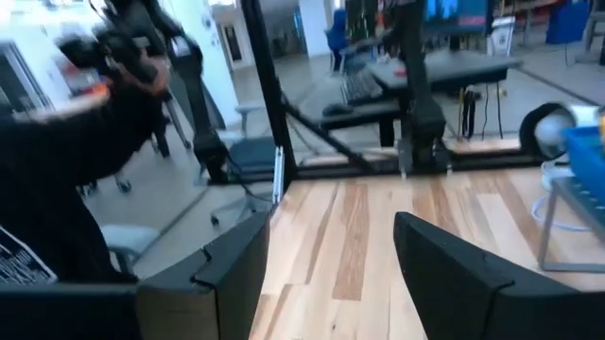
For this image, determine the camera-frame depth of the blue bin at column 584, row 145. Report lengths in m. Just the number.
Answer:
0.368
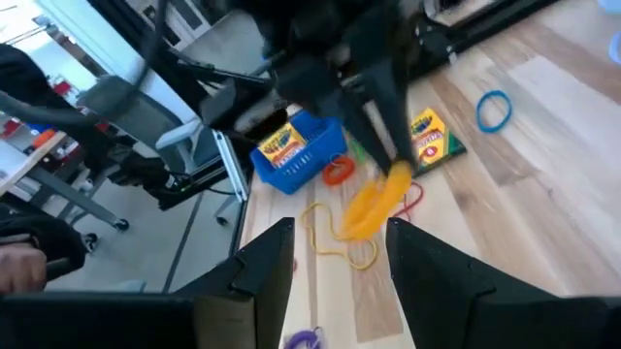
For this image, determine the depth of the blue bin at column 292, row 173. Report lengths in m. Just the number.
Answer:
0.490
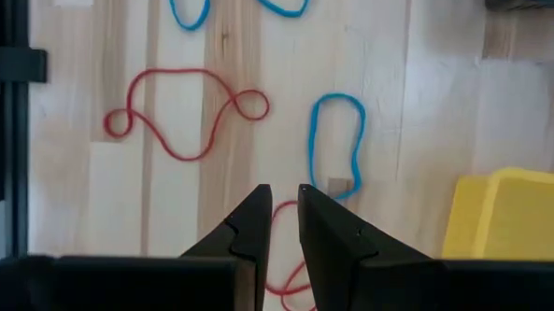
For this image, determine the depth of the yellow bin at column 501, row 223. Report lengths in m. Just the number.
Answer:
0.171
